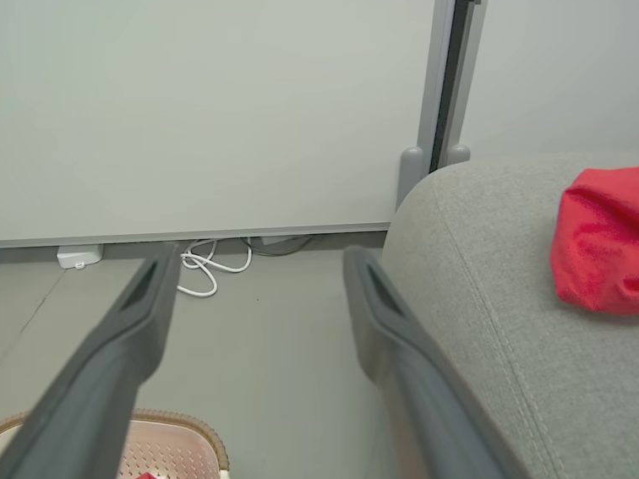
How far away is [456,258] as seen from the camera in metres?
0.369

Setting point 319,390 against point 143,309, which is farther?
point 319,390

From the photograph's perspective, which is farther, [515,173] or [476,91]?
[476,91]

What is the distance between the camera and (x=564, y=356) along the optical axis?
264mm

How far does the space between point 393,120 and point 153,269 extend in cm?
69.4

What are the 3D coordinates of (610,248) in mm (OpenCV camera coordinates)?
(177, 6, 272)

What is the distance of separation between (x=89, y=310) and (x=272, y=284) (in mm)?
366

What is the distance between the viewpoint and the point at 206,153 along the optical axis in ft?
2.421

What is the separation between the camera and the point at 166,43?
62.2 cm

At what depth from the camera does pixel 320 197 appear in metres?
0.813

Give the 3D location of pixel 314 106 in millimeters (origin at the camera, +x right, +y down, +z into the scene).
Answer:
(-10, -227, 704)

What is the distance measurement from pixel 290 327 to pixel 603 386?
541 mm

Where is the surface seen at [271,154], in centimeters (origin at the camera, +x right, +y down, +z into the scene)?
(-8.9, -15.6, 74.9)

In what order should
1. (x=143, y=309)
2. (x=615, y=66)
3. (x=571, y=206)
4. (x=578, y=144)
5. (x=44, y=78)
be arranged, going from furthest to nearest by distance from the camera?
(x=578, y=144)
(x=615, y=66)
(x=44, y=78)
(x=571, y=206)
(x=143, y=309)

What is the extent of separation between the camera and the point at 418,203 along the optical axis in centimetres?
47.3

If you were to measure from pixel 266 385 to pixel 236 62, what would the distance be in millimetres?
516

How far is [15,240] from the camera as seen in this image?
0.818 metres

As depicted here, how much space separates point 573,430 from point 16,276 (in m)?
1.009

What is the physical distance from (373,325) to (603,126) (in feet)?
2.807

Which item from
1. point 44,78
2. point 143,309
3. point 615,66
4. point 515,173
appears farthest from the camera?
point 615,66

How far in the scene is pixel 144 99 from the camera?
2.195 feet

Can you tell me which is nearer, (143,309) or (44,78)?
(143,309)

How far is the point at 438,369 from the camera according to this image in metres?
0.073
